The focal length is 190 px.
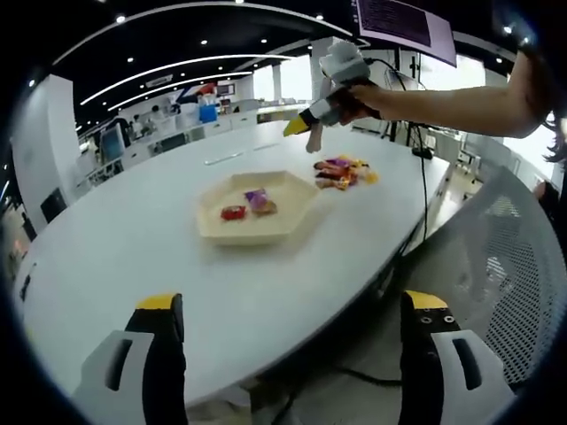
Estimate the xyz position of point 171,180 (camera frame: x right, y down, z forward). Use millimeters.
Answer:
(-375, -108, 494)

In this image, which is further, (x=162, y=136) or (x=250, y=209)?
(x=162, y=136)

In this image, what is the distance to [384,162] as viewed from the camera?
50.1 centimetres

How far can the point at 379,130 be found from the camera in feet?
13.299

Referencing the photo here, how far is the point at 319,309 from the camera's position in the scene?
0.173 metres

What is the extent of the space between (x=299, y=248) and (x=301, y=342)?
0.126m

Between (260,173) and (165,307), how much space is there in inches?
12.95

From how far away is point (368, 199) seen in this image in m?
0.336

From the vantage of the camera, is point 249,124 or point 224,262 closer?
point 224,262

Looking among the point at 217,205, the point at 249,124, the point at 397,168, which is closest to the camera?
the point at 217,205

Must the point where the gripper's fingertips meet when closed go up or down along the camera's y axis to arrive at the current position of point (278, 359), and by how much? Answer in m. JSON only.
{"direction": "down", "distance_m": 0.082}

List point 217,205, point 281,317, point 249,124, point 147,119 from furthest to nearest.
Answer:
point 147,119
point 249,124
point 217,205
point 281,317

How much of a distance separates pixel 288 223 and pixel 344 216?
93mm

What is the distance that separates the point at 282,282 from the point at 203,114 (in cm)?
262.1

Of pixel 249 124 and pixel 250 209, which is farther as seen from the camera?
pixel 249 124

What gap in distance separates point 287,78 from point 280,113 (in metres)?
3.115

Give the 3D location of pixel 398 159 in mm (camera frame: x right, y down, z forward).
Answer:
(355, -181, 527)

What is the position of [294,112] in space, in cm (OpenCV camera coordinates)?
(6.0, -172.3, 281.2)

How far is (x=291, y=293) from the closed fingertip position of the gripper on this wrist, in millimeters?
77

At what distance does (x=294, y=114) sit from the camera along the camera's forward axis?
284.8 centimetres

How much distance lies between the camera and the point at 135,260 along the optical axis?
0.226m

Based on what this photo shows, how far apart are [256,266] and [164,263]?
14.7cm

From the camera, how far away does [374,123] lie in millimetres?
4083

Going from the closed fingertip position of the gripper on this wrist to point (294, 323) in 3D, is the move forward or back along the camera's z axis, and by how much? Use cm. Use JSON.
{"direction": "forward", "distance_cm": 3.8}

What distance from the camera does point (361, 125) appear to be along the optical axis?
4.422 metres

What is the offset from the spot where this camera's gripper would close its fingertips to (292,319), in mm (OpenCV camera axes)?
(4, 54, 42)

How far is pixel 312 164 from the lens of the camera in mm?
493
